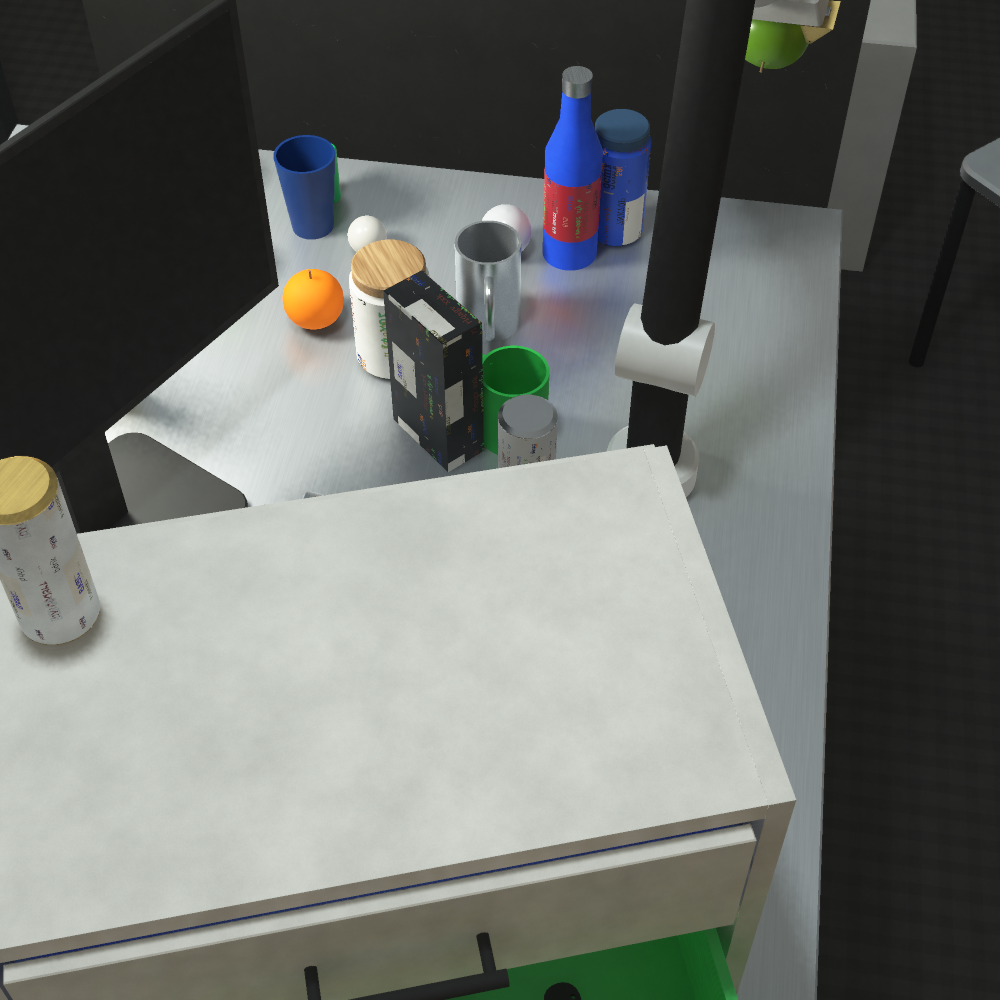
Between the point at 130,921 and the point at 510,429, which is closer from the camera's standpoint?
the point at 130,921

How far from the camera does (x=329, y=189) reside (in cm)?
166.6

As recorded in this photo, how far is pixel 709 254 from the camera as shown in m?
1.279

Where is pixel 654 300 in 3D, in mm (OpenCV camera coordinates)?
(131, -170, 1303)

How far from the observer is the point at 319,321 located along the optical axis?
5.212ft

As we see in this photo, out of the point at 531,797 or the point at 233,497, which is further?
the point at 233,497

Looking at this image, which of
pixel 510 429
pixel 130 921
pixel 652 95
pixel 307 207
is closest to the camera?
pixel 130 921

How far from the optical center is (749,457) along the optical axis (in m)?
1.505

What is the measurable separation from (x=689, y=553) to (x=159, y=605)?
359 mm

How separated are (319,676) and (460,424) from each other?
51.0 cm

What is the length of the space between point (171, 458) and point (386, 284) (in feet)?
0.883

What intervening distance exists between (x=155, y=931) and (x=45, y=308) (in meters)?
0.537

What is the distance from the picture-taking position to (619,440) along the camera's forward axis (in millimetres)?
1472

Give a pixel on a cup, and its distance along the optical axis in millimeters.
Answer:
[307,184], 1641 millimeters

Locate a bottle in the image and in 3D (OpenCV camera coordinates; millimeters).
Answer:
(572,178), at (75, -332, 1580)

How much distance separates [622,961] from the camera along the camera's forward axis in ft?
3.795

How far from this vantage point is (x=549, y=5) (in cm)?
190.8

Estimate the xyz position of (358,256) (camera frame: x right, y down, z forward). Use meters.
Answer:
(-0.139, -0.239, 1.503)

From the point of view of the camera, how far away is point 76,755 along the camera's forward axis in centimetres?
94.8
